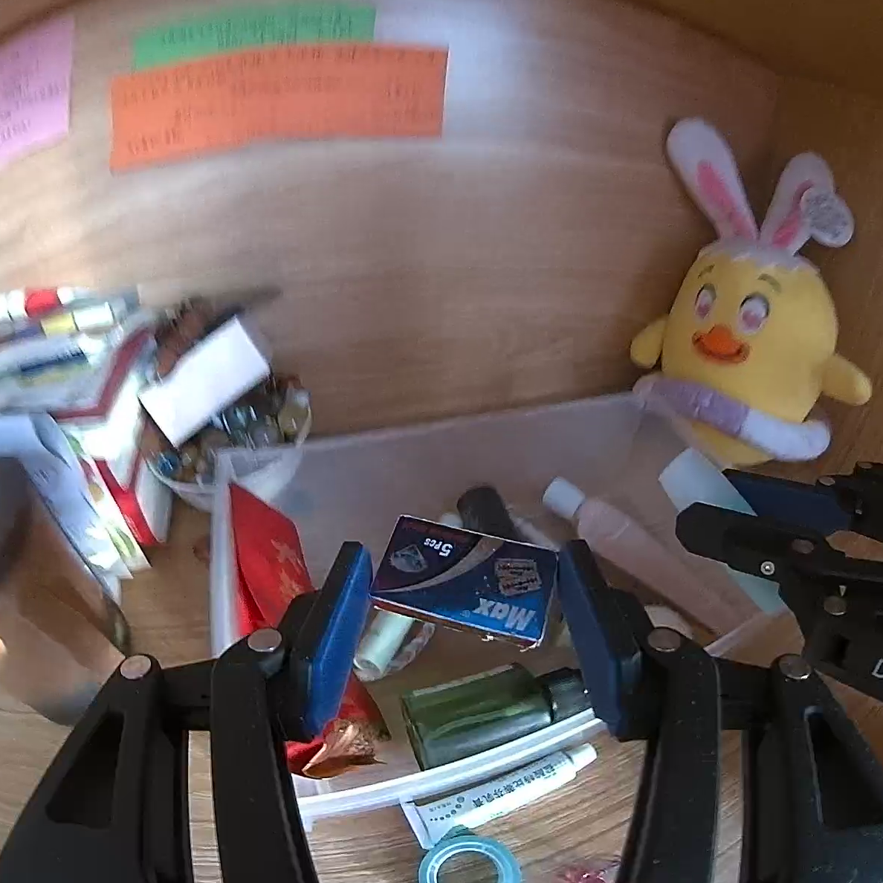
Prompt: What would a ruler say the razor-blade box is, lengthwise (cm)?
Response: 4.7cm

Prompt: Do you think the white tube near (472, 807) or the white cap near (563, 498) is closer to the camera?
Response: the white tube

